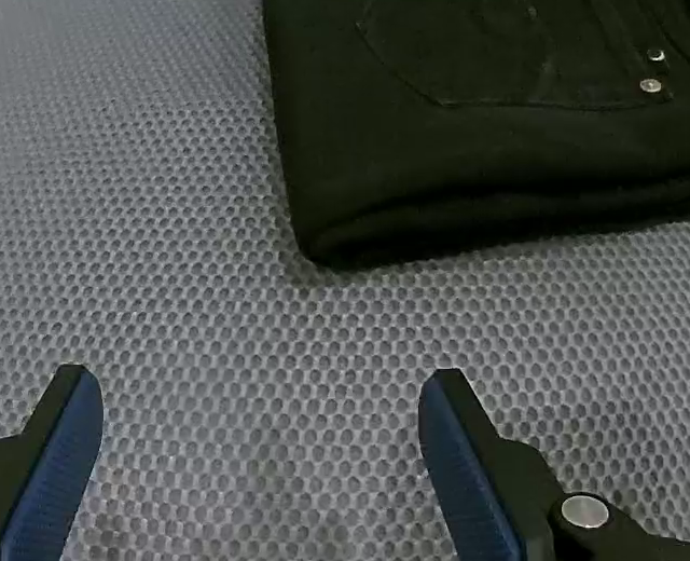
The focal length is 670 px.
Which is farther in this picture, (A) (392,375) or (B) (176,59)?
(B) (176,59)

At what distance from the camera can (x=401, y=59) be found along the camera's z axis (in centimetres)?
28.0

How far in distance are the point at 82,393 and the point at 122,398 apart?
0.12 m

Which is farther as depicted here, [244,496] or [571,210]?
[571,210]

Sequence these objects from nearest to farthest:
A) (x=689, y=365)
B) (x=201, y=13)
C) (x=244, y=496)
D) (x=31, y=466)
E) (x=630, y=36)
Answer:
(x=31, y=466) < (x=244, y=496) < (x=689, y=365) < (x=630, y=36) < (x=201, y=13)

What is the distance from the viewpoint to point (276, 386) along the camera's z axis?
0.22 metres

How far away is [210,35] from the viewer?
318 mm

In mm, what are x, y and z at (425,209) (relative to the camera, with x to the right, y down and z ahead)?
(30, -26, 250)

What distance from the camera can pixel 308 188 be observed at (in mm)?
252

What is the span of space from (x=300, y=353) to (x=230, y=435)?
38 millimetres

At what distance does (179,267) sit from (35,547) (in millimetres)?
177

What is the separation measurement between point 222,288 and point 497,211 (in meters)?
0.11

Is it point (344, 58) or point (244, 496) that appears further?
point (344, 58)

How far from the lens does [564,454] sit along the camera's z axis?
0.21m

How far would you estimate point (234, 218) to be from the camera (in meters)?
0.26

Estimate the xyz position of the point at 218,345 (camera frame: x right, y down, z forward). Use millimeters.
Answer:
(-44, 23, 232)

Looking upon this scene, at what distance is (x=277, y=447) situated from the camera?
213 millimetres

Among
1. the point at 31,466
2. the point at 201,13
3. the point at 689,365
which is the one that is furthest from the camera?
the point at 201,13

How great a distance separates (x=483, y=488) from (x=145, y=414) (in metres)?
0.16

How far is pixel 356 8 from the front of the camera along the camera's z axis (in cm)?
29.5

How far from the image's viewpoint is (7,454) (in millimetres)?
85

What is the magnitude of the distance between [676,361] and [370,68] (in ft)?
0.57

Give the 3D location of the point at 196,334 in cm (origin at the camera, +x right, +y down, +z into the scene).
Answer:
(-5.2, 2.0, 23.4)
